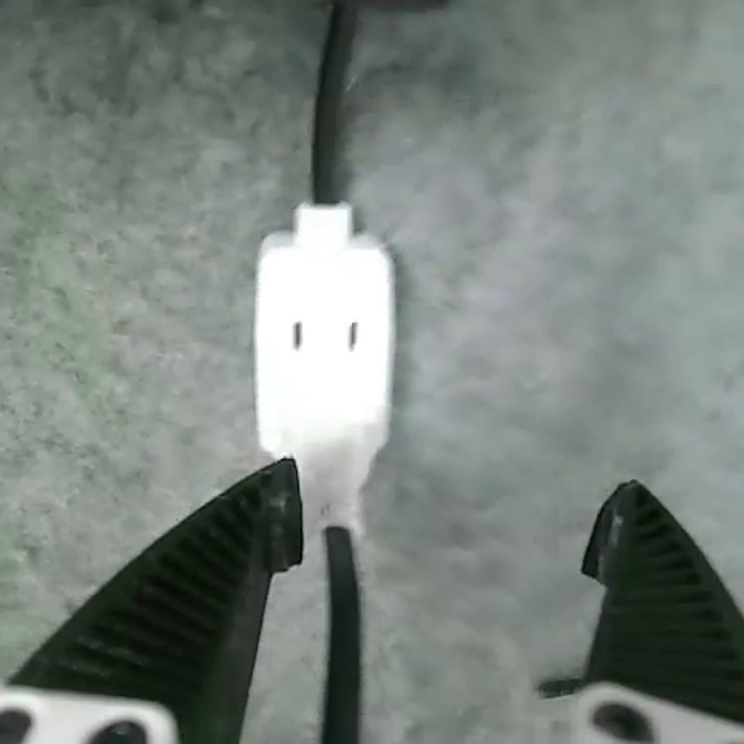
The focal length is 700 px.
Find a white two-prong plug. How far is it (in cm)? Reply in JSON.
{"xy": [326, 278], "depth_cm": 15.1}
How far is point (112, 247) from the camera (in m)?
0.16
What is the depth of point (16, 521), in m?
0.19
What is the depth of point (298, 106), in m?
0.15
